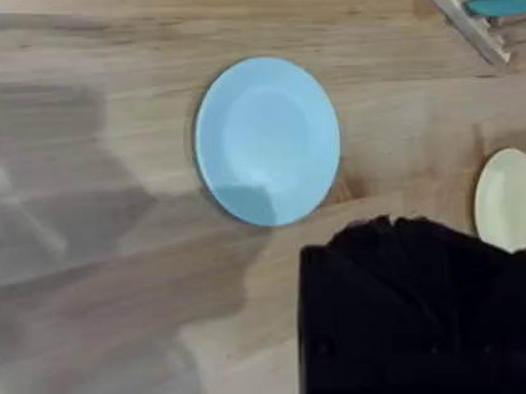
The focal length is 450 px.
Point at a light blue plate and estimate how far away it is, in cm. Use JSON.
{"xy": [268, 126], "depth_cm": 31.5}
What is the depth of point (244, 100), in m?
0.30
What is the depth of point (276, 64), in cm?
31.1
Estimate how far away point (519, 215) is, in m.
0.48
